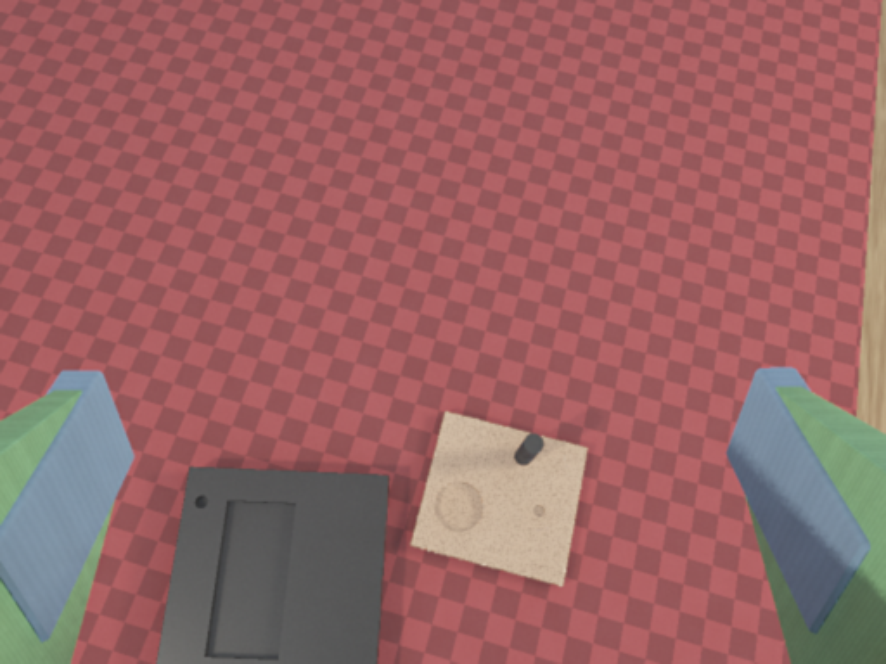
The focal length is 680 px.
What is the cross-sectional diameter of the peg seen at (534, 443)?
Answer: 12mm
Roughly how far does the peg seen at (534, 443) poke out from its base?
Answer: 43mm
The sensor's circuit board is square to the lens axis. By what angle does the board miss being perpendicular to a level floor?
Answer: 69 deg
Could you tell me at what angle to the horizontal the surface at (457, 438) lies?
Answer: 0 deg
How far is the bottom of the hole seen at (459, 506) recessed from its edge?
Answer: 4mm
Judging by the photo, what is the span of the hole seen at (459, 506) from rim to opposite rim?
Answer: 31mm
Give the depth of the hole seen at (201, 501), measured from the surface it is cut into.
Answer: 6mm
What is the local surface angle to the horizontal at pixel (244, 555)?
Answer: 0 deg
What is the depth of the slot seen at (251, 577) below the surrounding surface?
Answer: 6mm
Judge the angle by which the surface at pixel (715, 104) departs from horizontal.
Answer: 0 deg
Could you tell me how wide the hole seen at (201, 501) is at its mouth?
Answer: 8mm
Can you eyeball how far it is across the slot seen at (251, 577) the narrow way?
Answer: 42mm
